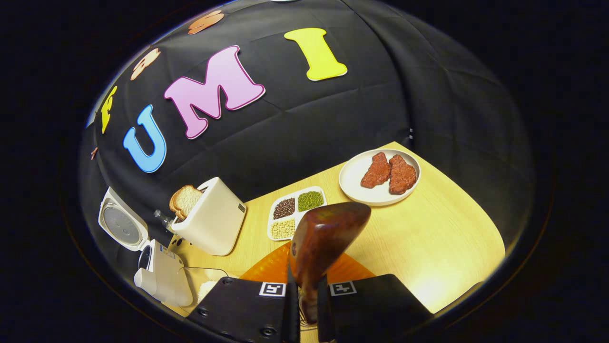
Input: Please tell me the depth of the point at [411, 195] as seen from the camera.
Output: roughly 259 millimetres
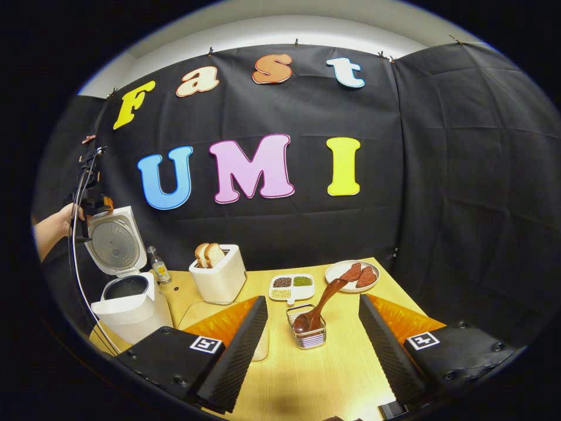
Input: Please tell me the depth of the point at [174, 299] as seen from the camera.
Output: roughly 563 millimetres
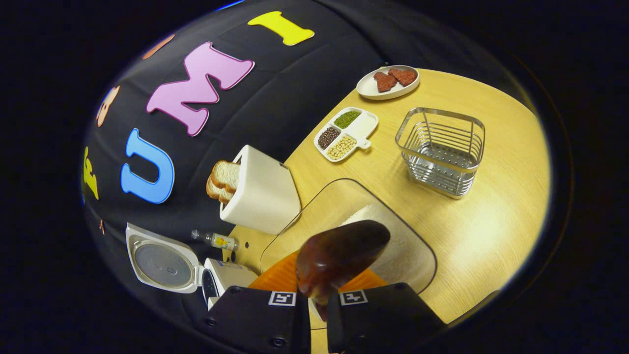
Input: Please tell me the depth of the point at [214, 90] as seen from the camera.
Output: roughly 358 millimetres
